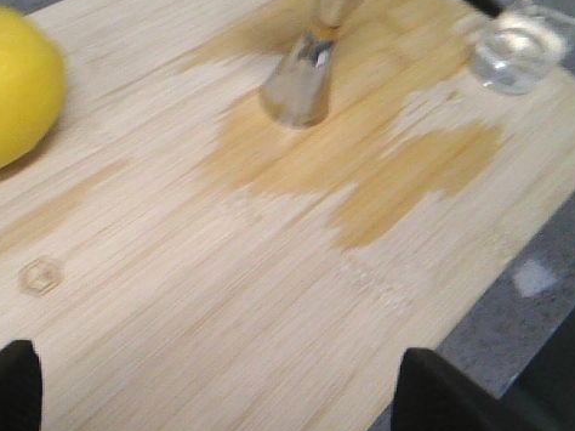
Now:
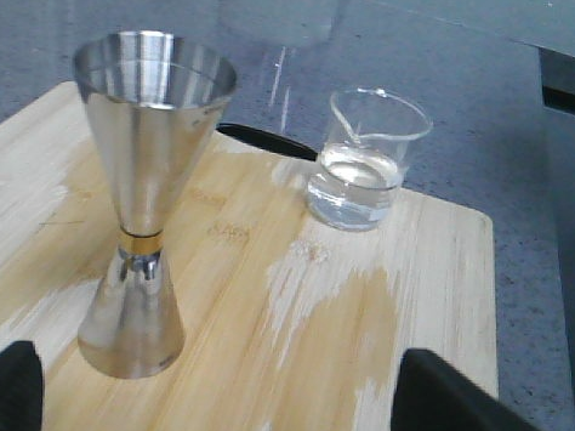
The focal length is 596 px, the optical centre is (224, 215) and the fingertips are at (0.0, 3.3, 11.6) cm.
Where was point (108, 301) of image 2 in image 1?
[286, 70]
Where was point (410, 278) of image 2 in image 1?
[521, 141]
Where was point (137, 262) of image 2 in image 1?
[314, 47]
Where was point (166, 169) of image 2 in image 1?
out of view
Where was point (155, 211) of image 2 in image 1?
[340, 10]
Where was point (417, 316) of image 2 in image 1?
[507, 167]
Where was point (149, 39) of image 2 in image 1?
out of view
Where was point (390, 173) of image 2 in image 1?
[550, 49]
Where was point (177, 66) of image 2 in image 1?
out of view
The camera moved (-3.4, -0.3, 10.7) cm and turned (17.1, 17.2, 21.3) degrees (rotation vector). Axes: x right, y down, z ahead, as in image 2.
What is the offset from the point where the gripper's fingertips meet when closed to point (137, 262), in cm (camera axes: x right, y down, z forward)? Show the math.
Match in image 1: (314, 47)
Lens distortion: small, but the point shifts too little to triangulate reliably
Depth ~ 20.0 cm
Right of the camera = (x - centre x) * depth / focal length = (137 - 224) * 20.0 / 596 = -2.9 cm
Down from the camera = (y - centre y) * depth / focal length = (262 - 215) * 20.0 / 596 = 1.6 cm
From the fingertips = (right, down, depth) - fingertips = (-2.9, 1.6, 20.0) - (0.0, 3.3, 11.6) = (-2.9, -1.7, 8.4) cm
Between the fingers? no
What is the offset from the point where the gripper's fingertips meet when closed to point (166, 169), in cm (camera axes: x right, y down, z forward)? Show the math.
Match in image 1: out of view, so can't triangulate
Depth ~ 17.0 cm
Right of the camera = (x - centre x) * depth / focal length = (166 - 224) * 17.0 / 596 = -1.7 cm
Down from the camera = (y - centre y) * depth / focal length = (169 - 215) * 17.0 / 596 = -1.3 cm
From the fingertips = (right, down, depth) - fingertips = (-1.7, -1.3, 17.0) - (0.0, 3.3, 11.6) = (-1.7, -4.6, 5.4) cm
Between the fingers? no
